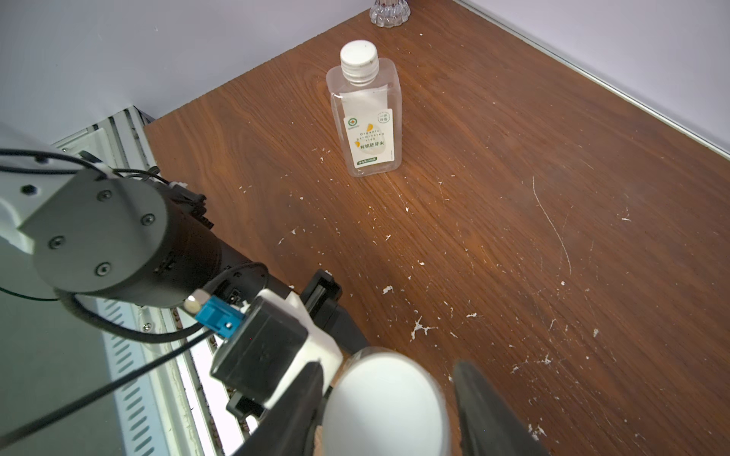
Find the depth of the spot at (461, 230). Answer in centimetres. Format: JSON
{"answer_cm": 36.1}
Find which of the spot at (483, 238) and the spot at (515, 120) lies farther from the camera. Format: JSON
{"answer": "spot at (515, 120)"}
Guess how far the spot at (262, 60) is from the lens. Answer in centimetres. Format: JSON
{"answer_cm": 56.1}
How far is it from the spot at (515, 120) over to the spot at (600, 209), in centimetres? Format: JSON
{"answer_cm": 18.8}
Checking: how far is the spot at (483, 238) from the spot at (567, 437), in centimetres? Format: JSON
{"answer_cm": 21.5}
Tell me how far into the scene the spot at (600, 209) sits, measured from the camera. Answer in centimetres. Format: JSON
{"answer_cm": 36.8}
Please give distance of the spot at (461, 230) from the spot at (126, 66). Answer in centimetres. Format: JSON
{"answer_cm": 63.2}
